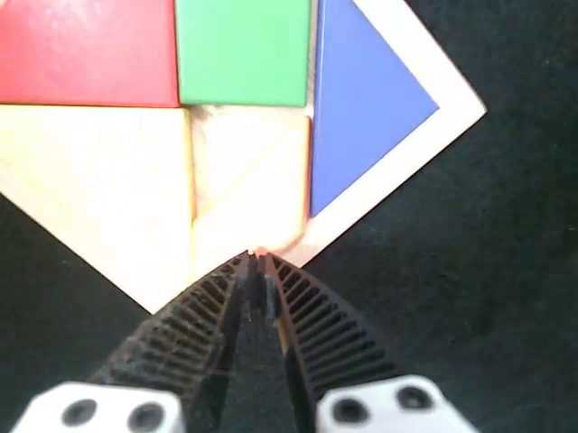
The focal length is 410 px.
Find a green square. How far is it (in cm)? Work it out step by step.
Pixel: (241, 49)
Opposite edges: (178, 53), (307, 53)
Span in the image = 307 - 178 = 129 px
Real span: about 3.6 cm
Depth = focal length * real span / span in the image = 410 * 3.6 / 129 = 11.4 cm
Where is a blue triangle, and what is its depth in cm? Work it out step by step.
Pixel: (372, 103)
Opposite edges: (315, 107), (431, 112)
Span in the image = sqrt((431 - 315)^2 + (112 - 107)^2) = 116 px
Real span: about 3.4 cm
Depth = focal length * real span / span in the image = 410 * 3.4 / 116 = 12.0 cm
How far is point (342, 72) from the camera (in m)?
0.12
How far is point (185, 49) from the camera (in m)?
0.12
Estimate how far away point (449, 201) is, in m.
0.13
